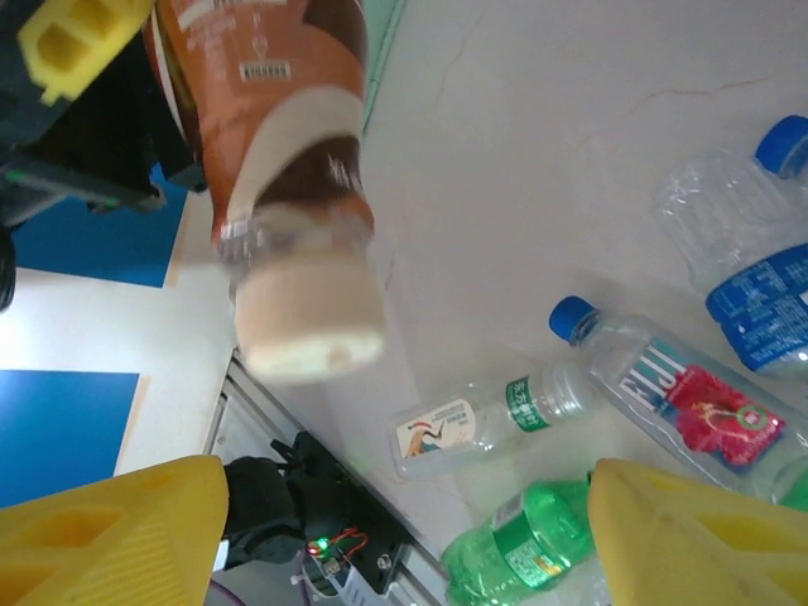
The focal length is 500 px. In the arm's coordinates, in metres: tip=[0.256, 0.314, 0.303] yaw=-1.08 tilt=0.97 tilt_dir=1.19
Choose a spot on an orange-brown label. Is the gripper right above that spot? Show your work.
Orange-brown label: pixel (273, 68)
Going straight down, the gripper lands at: (715, 435)
Offset right in the picture: about -0.018 m
Offset up in the picture: about 0.085 m
Picture right, in the arm's axes = (cos(yaw), sin(yaw)) = (cos(-1.08), sin(-1.08)) = (0.471, -0.882)
Picture up, in the arm's axes = (-sin(yaw), cos(yaw)) = (0.882, 0.471)
Move = offset right * picture right + offset up * picture up = -0.018 * (0.471, -0.882) + 0.085 * (0.882, 0.471) = (0.066, 0.056) m
Goal = tip + move = (0.256, 0.314) + (0.066, 0.056) = (0.322, 0.370) m
Length of the move = sqrt(0.066^2 + 0.056^2) = 0.087 m
Lined up (within 0.02 m)? 0.087 >= 0.02, so no
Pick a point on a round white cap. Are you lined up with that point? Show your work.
Round white cap: pixel (309, 308)
Going straight down, the gripper lands at: (715, 435)
Offset right in the picture: about -0.012 m
Offset up in the picture: about 0.033 m
Picture right, in the arm's axes = (cos(yaw), sin(yaw)) = (cos(-1.08), sin(-1.08)) = (0.471, -0.882)
Picture up, in the arm's axes = (-sin(yaw), cos(yaw)) = (0.882, 0.471)
Move = offset right * picture right + offset up * picture up = -0.012 * (0.471, -0.882) + 0.033 * (0.882, 0.471) = (0.023, 0.026) m
Goal = tip + move = (0.256, 0.314) + (0.023, 0.026) = (0.279, 0.340) m
Length of the move = sqrt(0.023^2 + 0.026^2) = 0.035 m
Lined up (within 0.02 m)? 0.035 >= 0.02, so no
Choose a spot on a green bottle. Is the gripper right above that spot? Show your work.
Green bottle: pixel (520, 554)
Going straight down, the gripper lands at: (715, 435)
Offset right in the picture: about -0.118 m
Offset up in the picture: about -0.079 m
Picture right, in the arm's axes = (cos(yaw), sin(yaw)) = (cos(-1.08), sin(-1.08)) = (0.471, -0.882)
Picture up, in the arm's axes = (-sin(yaw), cos(yaw)) = (0.882, 0.471)
Move = offset right * picture right + offset up * picture up = -0.118 * (0.471, -0.882) + (-0.079) * (0.882, 0.471) = (-0.125, 0.067) m
Goal = tip + move = (0.256, 0.314) + (-0.125, 0.067) = (0.131, 0.381) m
Length of the move = sqrt((-0.125)^2 + 0.067^2) = 0.142 m
Lined up (within 0.02 m)? 0.142 >= 0.02, so no
